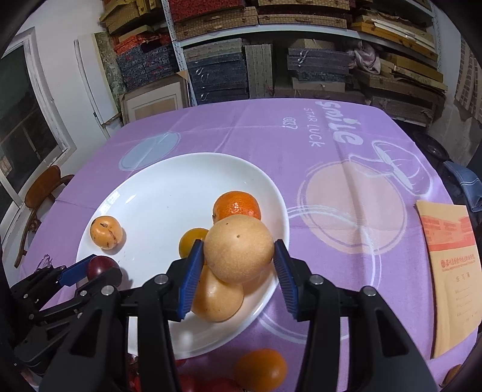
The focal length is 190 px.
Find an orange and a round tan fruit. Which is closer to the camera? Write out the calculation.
Orange: at (235, 202), depth ≈ 16.1 cm
Round tan fruit: at (238, 244), depth ≈ 10.5 cm
Depths: 10.5 < 16.1
Closer to the camera: round tan fruit
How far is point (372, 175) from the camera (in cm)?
22.7
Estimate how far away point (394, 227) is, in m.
0.16
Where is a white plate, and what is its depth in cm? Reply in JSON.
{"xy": [168, 199], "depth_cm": 24.7}
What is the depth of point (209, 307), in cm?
11.5
